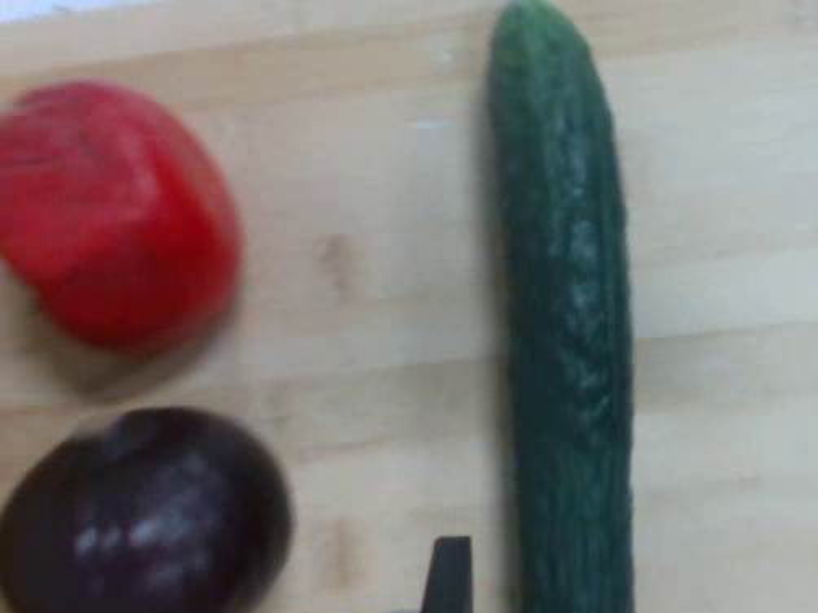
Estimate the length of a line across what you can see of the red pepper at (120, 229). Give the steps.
True span ≈ 7.7 cm
Opposite edges: (120, 87), (120, 351)
Span in the image = 351 − 87 = 264 px
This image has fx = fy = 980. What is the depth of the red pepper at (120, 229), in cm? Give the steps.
Distance = focal length × true span ÷ span in the image = 980 × 7.7 ÷ 264 = 28.6 cm
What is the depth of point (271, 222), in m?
0.335
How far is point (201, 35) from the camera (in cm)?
34.4
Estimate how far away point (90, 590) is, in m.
0.254
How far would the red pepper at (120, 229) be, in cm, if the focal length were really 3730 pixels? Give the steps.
Distance = focal length × true span ÷ span in the image = 3730 × 7.7 ÷ 264 = 108.8 cm
